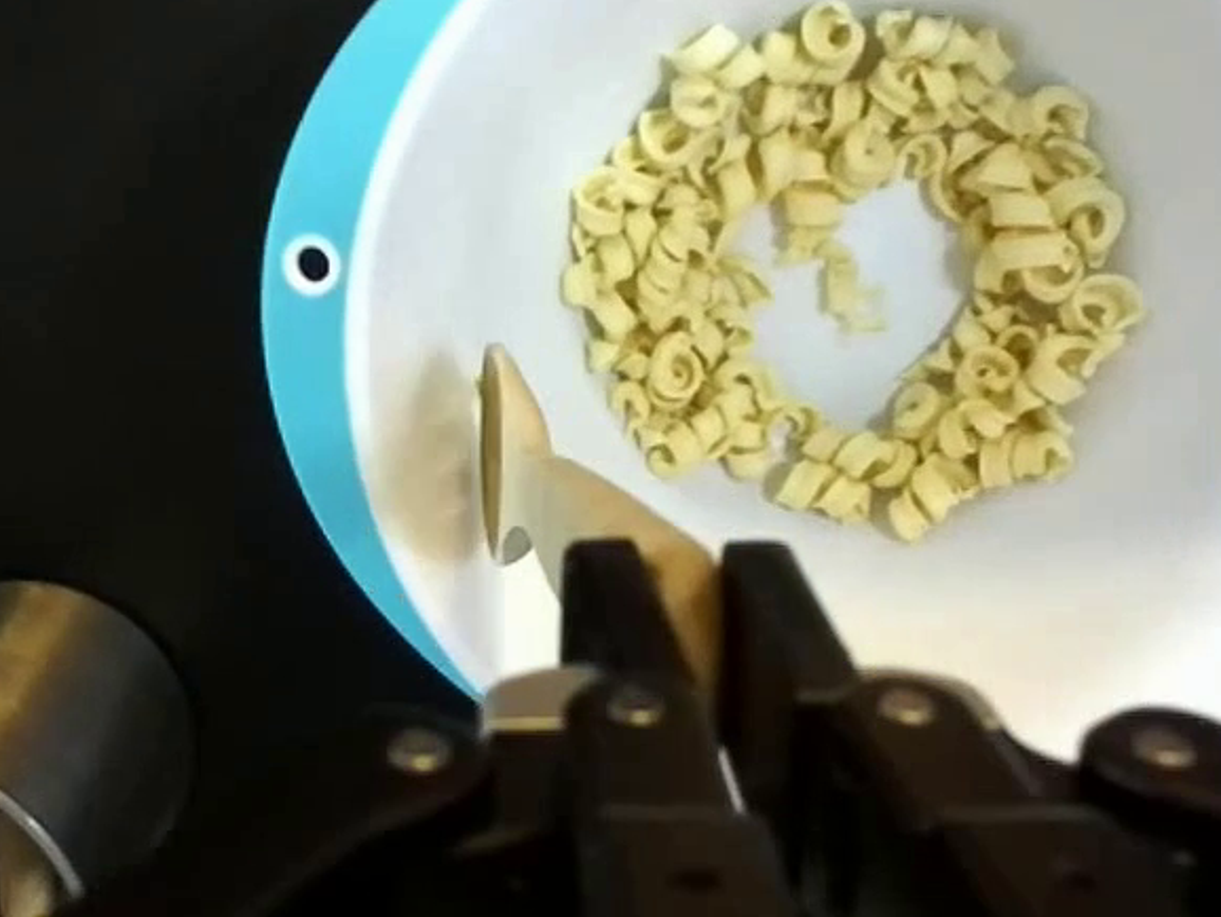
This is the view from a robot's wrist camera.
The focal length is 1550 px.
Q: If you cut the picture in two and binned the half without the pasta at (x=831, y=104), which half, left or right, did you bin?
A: left
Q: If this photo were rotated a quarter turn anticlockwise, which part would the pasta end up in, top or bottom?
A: top
